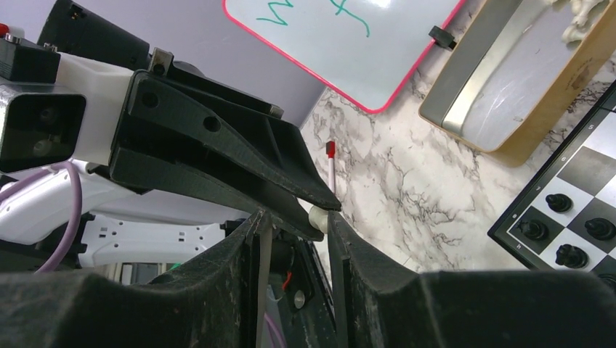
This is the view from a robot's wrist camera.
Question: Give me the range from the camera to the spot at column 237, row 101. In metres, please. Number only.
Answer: 0.207

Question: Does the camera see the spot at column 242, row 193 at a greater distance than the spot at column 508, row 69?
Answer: No

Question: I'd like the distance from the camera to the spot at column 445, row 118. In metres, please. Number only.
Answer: 0.394

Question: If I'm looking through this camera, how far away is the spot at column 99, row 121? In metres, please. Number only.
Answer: 0.174

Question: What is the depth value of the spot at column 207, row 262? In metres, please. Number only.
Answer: 0.084

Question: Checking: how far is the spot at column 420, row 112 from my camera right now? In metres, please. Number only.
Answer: 0.373

